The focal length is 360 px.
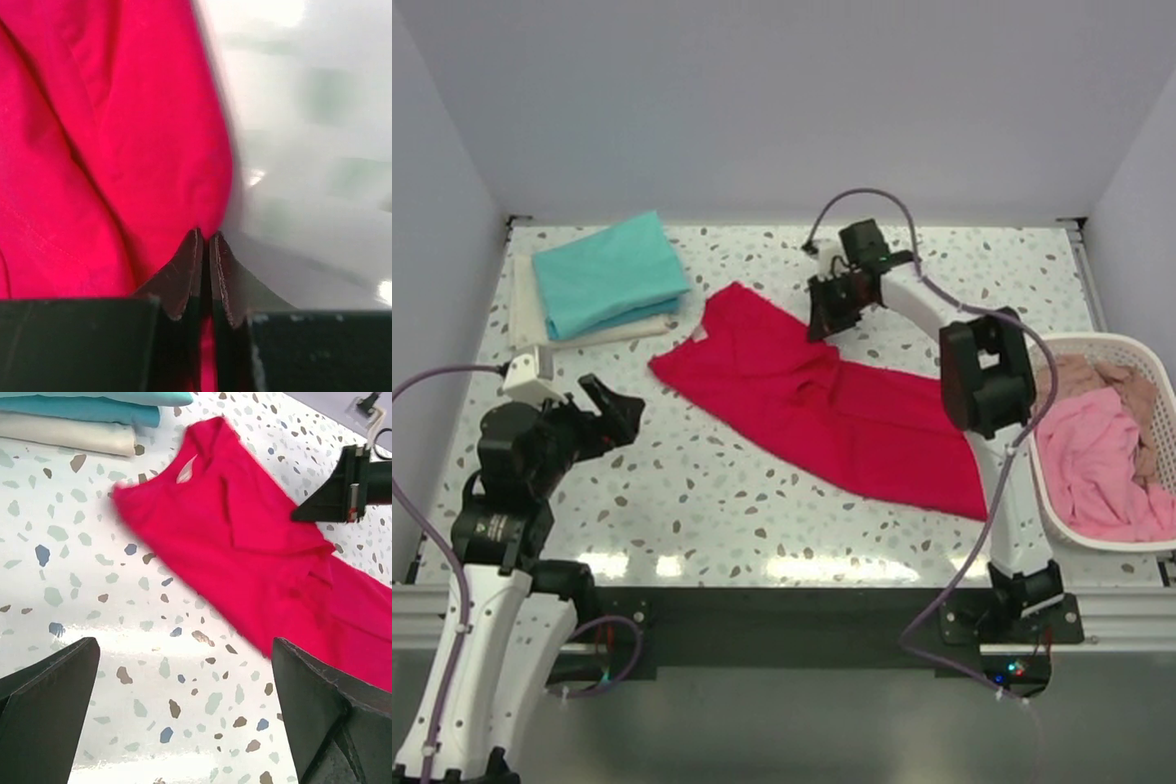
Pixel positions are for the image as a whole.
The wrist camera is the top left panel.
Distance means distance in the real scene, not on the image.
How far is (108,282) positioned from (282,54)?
127 millimetres

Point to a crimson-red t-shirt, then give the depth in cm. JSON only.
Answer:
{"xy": [76, 136], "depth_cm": 16.6}

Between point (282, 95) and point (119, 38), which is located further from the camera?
point (119, 38)

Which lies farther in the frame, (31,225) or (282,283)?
(31,225)

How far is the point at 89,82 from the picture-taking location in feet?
0.501

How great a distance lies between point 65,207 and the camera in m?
0.173

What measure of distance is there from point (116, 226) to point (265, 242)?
71mm

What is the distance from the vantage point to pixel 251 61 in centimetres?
12.2

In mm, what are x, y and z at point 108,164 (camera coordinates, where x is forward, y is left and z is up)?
(159, 39, 14)

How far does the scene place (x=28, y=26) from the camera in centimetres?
16.0

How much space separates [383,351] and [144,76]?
129mm

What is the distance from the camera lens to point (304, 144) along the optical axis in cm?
12.3

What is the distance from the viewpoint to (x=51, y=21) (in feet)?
0.489

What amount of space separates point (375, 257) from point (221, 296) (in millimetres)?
72

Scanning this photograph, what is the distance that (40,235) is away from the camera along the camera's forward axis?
7.36 inches

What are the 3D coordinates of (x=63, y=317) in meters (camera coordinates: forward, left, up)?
(0.033, 0.012, -0.011)

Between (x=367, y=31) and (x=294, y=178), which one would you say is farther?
(x=294, y=178)

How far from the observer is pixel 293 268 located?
138mm
